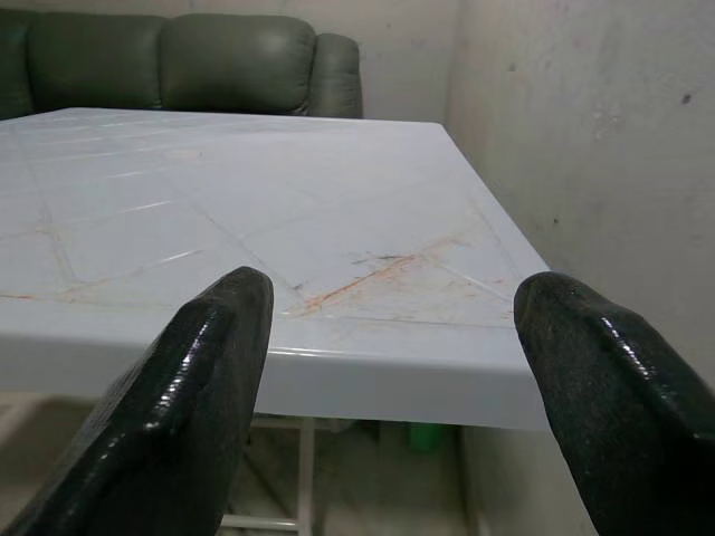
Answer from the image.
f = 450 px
Question: Between point (303, 300) and point (413, 233), what's closest to the camera? Reply in plain English.
Answer: Point (303, 300) is closest.

Question: Between point (623, 54) and point (50, 121), what's closest to the camera? Reply in plain English.
Answer: Point (623, 54) is closest.

Question: Between point (444, 491) and point (682, 83), what's closest to the camera? Reply in plain English.
Answer: Point (682, 83) is closest.

Question: 0.3 m: is point (349, 233) farther than that from the camera? Reply YES or NO.
Answer: YES.

Question: How far apart are point (413, 233) and point (349, 233) in real space, point to point? Reply in plain English.
Answer: 0.053 m

Question: Can you estimate how far point (444, 491) is from point (623, 54)? Reply in plain English.
Answer: ~0.875 m

